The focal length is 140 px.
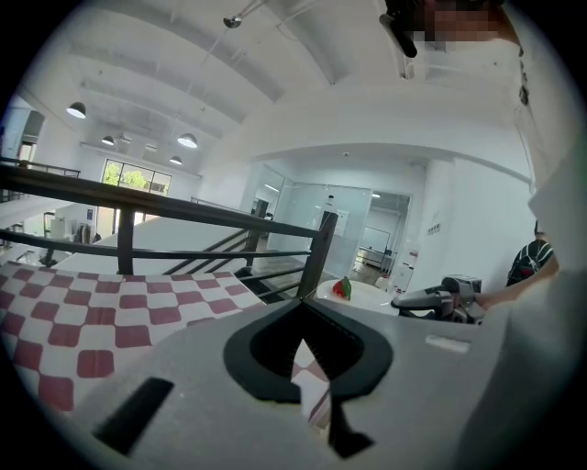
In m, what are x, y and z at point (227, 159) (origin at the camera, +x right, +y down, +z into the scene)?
(-2.097, -2.220, 3.602)

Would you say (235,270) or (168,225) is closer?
(168,225)

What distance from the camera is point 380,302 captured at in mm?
233

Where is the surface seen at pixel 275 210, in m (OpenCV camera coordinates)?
(-0.703, -0.743, 4.449)

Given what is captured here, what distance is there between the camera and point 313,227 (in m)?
4.15

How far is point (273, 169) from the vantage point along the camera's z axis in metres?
3.95

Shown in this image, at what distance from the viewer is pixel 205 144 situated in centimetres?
427.5

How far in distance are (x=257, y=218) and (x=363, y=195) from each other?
3430 millimetres

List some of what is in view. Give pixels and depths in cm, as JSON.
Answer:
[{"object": "plate", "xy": [367, 293], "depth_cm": 27.3}, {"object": "black railing", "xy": [184, 216], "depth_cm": 49.7}]

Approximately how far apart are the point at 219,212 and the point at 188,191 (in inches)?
236.63

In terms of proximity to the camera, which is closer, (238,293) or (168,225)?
(238,293)

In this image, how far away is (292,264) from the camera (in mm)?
3620

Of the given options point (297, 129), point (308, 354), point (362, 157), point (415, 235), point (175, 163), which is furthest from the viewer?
point (175, 163)

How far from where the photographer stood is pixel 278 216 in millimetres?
4568

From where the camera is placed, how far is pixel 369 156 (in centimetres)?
326.3

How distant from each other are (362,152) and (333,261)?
109.24 inches

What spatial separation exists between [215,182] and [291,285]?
4438mm

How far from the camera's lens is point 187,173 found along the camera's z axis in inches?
177.68
